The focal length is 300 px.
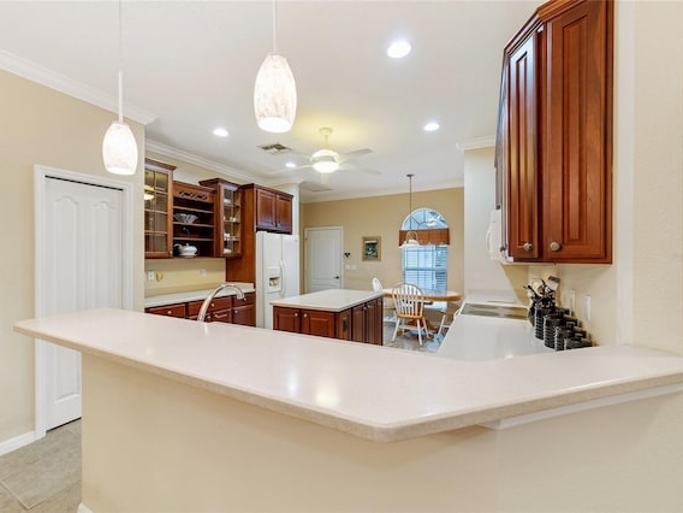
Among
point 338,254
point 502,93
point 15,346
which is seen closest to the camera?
point 502,93

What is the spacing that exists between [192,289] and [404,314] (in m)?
3.22

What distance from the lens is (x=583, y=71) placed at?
3.58 feet

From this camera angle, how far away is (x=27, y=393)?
218 cm

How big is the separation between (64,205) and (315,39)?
2367mm

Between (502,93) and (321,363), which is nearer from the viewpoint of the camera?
(321,363)

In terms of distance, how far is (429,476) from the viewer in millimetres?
768

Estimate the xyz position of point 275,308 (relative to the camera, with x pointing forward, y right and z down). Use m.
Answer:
(3.31, -0.74, 0.58)

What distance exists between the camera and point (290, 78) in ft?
3.65

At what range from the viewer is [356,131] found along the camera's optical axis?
3460 millimetres

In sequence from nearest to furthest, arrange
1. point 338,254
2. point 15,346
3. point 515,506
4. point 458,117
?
point 515,506, point 15,346, point 458,117, point 338,254

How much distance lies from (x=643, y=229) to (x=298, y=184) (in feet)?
17.8

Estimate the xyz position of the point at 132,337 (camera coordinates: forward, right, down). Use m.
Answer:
(1.08, -0.78, 0.30)

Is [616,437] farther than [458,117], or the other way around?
[458,117]

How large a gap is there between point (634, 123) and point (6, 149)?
3.50 metres

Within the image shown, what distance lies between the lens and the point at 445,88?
8.50ft

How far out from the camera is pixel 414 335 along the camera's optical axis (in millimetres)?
5304

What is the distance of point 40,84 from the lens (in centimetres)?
222

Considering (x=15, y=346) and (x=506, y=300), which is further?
(x=506, y=300)

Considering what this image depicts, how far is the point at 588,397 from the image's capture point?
658mm

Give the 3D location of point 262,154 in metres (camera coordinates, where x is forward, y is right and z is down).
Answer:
(4.20, -1.13, -1.44)

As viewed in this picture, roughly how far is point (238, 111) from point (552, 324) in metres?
3.05

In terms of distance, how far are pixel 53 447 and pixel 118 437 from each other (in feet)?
4.86
